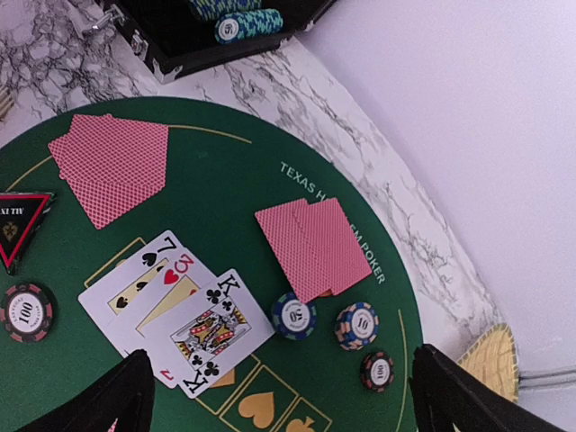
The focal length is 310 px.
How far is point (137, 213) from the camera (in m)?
0.220
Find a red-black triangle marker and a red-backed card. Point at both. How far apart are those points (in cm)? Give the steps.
Red-black triangle marker: pixel (22, 211), depth ≈ 16.5 cm
Red-backed card: pixel (322, 222), depth ≈ 30.1 cm
Offset across the image ≈ 22.2 cm
Depth offset = 30.1 - 16.5 = 13.6 cm
Straight-line distance = sqrt(offset across the image^2 + depth offset^2) = sqrt(22.2^2 + 13.6^2) = 26.0 cm
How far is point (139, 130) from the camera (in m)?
0.244
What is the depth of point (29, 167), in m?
0.185
